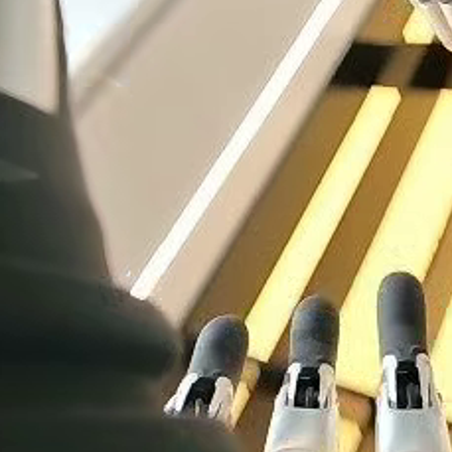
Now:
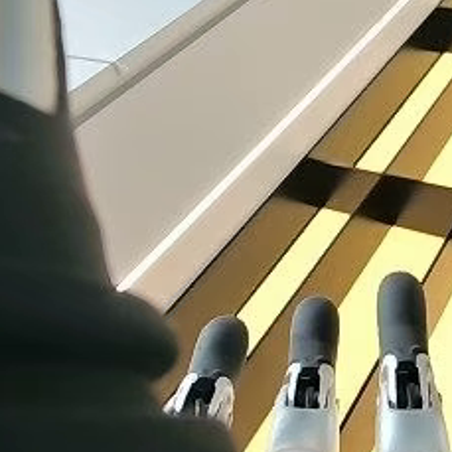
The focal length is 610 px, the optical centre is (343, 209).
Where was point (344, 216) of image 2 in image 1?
[396, 90]
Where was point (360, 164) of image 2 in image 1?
[406, 38]
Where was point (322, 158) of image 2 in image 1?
[369, 40]
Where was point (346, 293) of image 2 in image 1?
[410, 156]
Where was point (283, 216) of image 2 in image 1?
[337, 103]
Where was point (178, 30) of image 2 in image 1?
out of view
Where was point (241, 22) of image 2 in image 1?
out of view
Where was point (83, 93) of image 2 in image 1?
out of view
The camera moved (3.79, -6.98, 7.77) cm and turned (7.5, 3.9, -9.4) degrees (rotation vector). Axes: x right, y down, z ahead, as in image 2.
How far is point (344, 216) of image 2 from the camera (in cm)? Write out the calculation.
In image 1: (396, 90)
Lens distortion: small
Without the rotation = (396, 90) rotated by (-7.5, -3.9, 9.4) degrees = (366, 178)
Disparity in y = 178 - 216 = -38 px
Pixels from centre = 178 - 209 = -31 px
Depth = (focal length * move down - pixels from centre * move ahead) / disparity = (610 * (-6.98) - (-31) * 7.77) / (-38) = (-4257.8 - (-240.87)) / (-38) = -4016.93 / (-38) = 105.7 cm
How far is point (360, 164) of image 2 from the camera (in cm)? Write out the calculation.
In image 1: (406, 38)
Lens distortion: small
Without the rotation = (406, 38) rotated by (-7.5, -3.9, 9.4) degrees = (383, 131)
Disparity in y = 131 - 164 = -33 px
Pixels from centre = 131 - 209 = -78 px
Depth = (focal length * move down - pixels from centre * move ahead) / disparity = (610 * (-6.98) - (-78) * 7.77) / (-33) = (-4257.8 - (-606.06)) / (-33) = -3651.74 / (-33) = 110.7 cm
